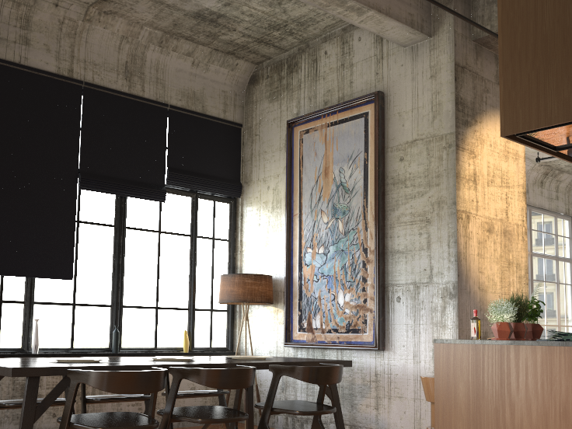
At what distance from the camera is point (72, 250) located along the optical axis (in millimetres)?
8402

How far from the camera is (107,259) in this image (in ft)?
28.9

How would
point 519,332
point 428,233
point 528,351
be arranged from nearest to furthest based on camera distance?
point 528,351 → point 519,332 → point 428,233

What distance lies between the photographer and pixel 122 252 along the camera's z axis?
892 centimetres

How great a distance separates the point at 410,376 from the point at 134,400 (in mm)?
3062

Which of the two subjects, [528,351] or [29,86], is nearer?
[528,351]

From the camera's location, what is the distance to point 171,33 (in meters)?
9.41

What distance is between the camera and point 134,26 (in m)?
9.14

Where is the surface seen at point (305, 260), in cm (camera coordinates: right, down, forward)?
(25, 61, 907)

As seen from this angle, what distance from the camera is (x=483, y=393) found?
409 cm

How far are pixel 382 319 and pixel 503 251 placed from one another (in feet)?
5.35

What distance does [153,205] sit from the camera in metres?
9.37

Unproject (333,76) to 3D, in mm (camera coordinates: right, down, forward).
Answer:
(626, -1809, 9201)

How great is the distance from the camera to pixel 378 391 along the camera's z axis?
796 cm

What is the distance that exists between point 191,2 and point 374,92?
2.48m

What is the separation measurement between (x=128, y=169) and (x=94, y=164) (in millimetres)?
488

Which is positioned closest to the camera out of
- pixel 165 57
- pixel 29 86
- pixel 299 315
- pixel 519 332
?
pixel 519 332

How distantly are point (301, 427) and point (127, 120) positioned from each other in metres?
4.62

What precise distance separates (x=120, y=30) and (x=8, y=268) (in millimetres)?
3405

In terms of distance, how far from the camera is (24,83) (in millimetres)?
8265

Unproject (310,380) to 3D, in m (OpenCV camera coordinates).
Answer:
(0.22, 1.51, 6.19)

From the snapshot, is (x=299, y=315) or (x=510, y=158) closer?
(x=510, y=158)

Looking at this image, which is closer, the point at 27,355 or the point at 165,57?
the point at 27,355
